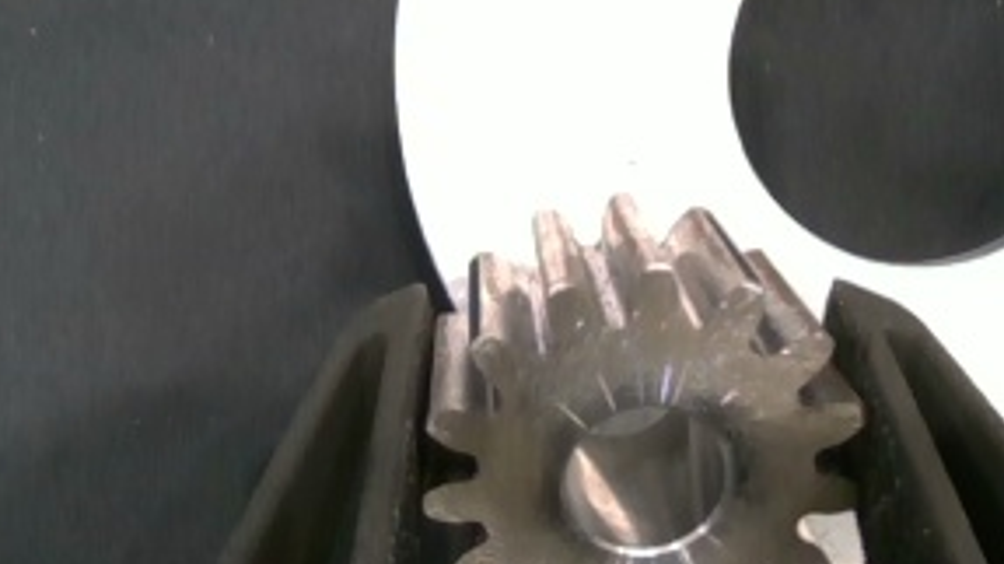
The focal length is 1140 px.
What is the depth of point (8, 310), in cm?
16.6
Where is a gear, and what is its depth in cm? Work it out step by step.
Location: (648, 404)
Opposite edges: (431, 401), (815, 460)
Size in pixels = √((815 - 431)² + (460 - 401)²) = 389 px
Actual size ≈ 3.6 cm
Depth = focal length × actual size / size in pixels = 1140 × 3.6 / 389 = 10.6 cm
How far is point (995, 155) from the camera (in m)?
0.15
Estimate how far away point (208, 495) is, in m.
0.17
